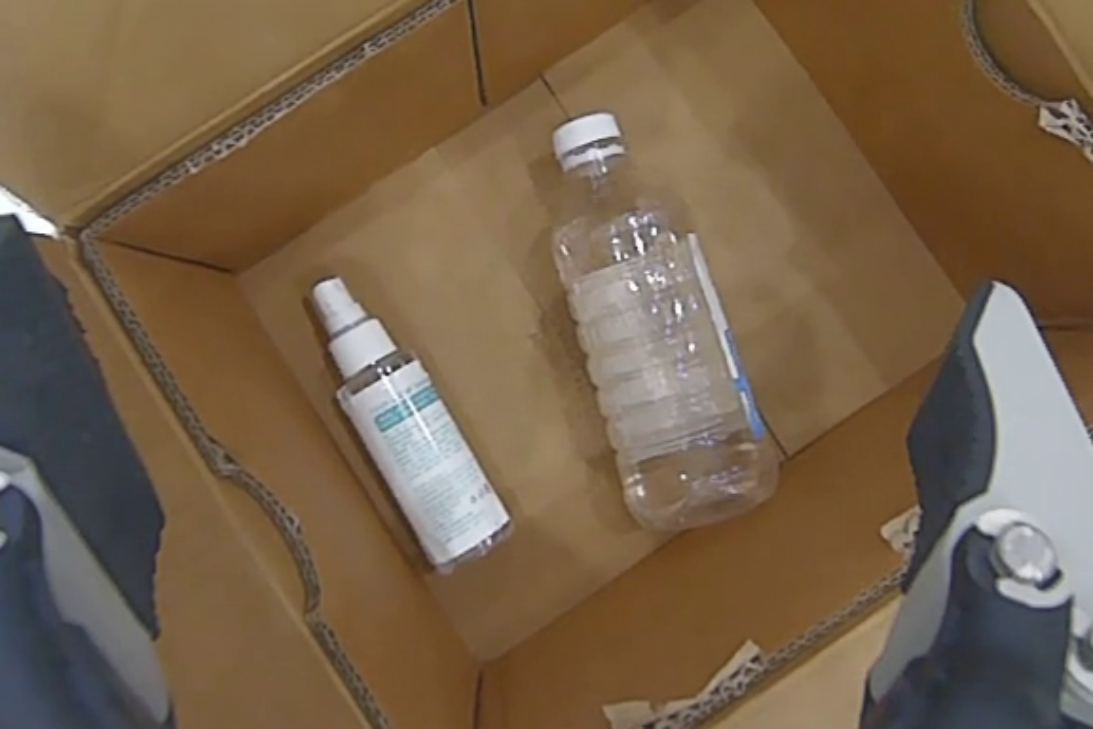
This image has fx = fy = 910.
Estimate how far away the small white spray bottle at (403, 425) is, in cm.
39.5
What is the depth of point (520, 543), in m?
0.420
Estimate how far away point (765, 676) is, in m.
0.269
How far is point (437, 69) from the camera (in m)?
0.345
